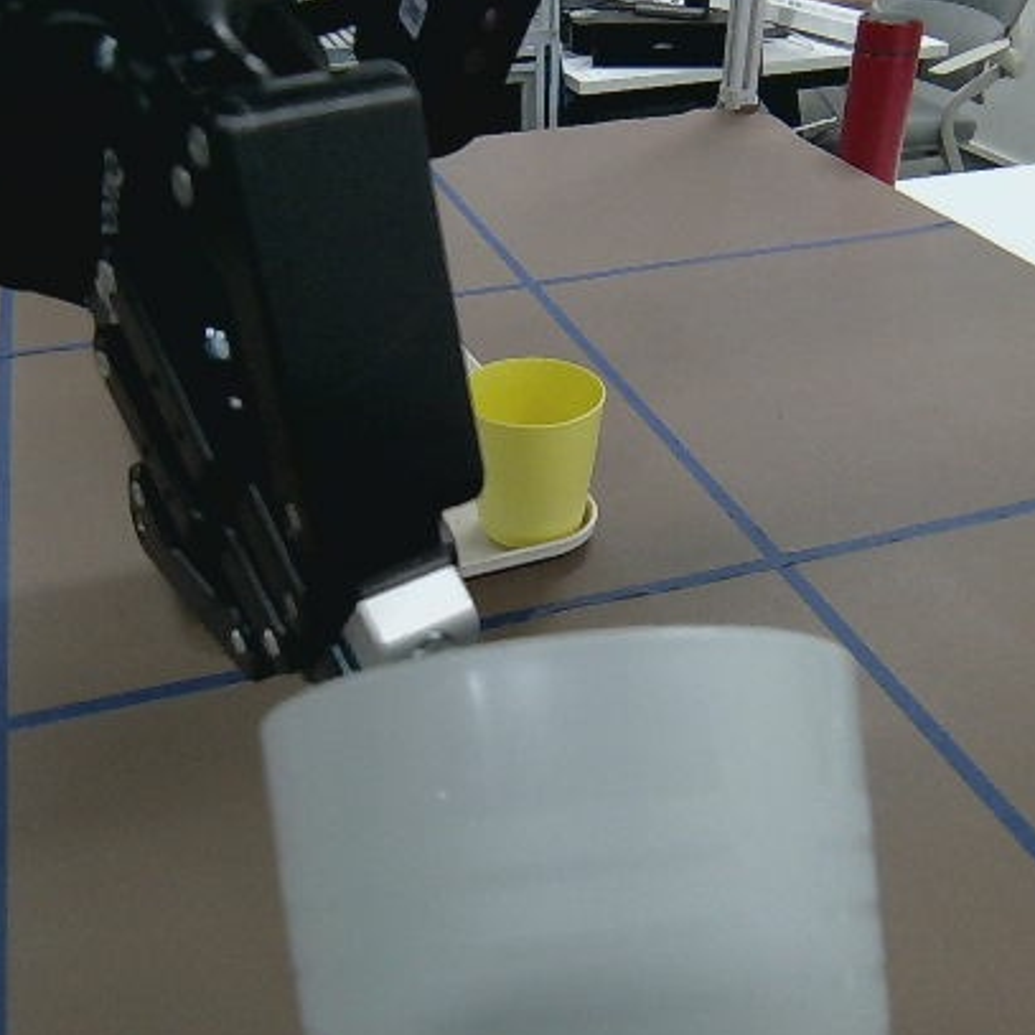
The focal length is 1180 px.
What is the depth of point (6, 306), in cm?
91.0
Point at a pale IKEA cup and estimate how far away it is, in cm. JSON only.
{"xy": [583, 906], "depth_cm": 13.1}
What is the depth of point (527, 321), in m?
0.879
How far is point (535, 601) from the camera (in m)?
0.605
